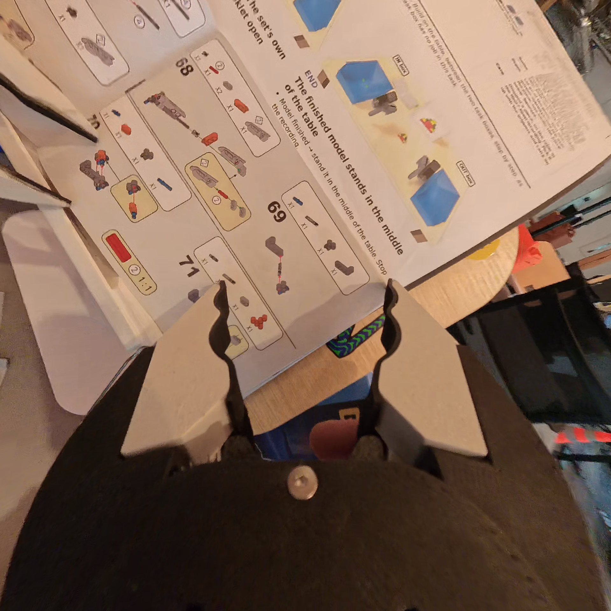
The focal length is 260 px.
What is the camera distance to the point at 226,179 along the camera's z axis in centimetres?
14.7

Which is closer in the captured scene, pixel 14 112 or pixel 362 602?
pixel 362 602

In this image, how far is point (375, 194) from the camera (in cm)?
14.9

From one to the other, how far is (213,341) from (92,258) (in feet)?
0.337

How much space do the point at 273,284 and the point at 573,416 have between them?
1.183 metres

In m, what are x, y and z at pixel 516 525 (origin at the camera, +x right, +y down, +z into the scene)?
(0.039, 0.041, 0.047)

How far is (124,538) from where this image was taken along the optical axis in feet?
0.138

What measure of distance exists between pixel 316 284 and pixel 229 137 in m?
0.098

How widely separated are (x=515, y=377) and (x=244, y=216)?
1232 millimetres

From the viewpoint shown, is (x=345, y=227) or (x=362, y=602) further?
(x=345, y=227)

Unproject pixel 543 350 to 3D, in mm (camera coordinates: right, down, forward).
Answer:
(821, 156, 886)

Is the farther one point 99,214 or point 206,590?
point 99,214

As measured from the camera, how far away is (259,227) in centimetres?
14.9

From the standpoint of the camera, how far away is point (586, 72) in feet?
15.337

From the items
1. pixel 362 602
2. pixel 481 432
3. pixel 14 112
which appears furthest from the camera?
pixel 14 112

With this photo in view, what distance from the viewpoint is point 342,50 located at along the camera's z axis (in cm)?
14.9

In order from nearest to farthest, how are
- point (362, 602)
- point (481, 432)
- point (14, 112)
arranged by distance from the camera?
1. point (362, 602)
2. point (481, 432)
3. point (14, 112)

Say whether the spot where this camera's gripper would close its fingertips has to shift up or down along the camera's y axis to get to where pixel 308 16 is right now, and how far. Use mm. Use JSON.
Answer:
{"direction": "up", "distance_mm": 152}

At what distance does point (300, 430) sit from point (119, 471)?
0.169 metres

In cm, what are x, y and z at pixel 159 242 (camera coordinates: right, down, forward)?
(-8.4, -3.6, 14.6)

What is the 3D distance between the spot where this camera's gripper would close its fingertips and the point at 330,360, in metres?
0.051

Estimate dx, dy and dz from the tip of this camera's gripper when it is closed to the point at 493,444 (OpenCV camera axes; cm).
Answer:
(4.3, 4.7, -9.3)

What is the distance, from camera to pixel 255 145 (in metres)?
0.148

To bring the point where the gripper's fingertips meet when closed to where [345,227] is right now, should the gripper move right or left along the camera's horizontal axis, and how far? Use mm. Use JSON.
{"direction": "right", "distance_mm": 23}

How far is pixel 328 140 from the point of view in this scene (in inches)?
5.87

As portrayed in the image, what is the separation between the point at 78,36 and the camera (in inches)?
5.24

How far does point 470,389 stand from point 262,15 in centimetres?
21.8
